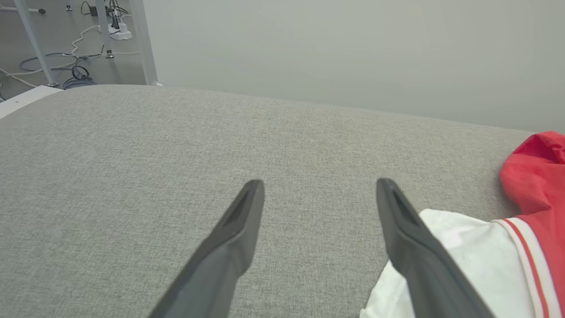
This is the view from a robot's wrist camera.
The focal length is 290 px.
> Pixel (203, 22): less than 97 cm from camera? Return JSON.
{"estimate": true}
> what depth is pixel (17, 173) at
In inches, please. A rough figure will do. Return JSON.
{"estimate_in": 10}
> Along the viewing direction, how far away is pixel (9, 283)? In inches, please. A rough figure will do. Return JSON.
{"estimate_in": 7}
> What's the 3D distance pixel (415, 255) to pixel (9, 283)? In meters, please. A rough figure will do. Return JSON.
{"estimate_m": 0.23}
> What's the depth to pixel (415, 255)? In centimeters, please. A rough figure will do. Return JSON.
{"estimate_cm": 7}
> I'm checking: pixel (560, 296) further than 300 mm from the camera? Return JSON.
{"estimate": false}
